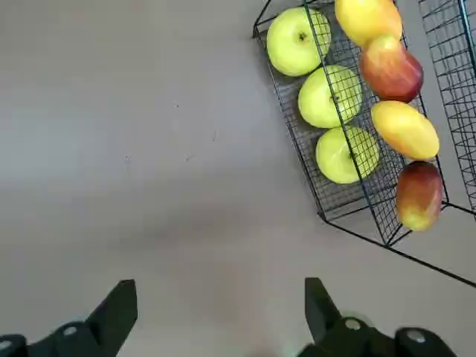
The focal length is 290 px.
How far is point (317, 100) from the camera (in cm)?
49.2
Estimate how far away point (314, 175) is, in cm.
60.3
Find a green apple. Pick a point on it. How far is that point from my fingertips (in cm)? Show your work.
Where the fingertips would meet: pixel (223, 280), depth ~ 15.6 cm
Green apple: pixel (317, 109), depth ~ 49.8 cm
Forward = object depth - fingertip depth = 49.8 - 15.6 = 34.2 cm
Right of the fingertips ~ 14.5 cm
Down from the fingertips ~ -17.6 cm
Total distance = sqrt(forward**2 + right**2 + down**2) = sqrt(34.2**2 + 14.5**2 + (-17.6)**2) = 41.1 cm
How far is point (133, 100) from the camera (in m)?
0.59
